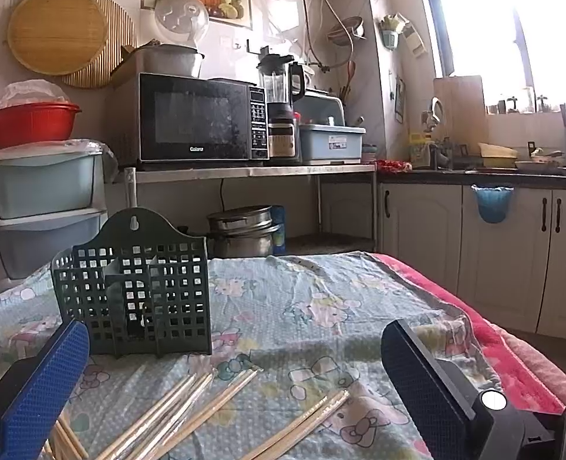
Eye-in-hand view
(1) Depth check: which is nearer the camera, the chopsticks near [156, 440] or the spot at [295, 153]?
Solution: chopsticks near [156, 440]
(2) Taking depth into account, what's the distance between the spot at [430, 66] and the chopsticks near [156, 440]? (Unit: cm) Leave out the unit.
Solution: 223
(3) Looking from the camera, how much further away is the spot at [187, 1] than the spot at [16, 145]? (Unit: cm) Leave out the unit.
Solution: 52
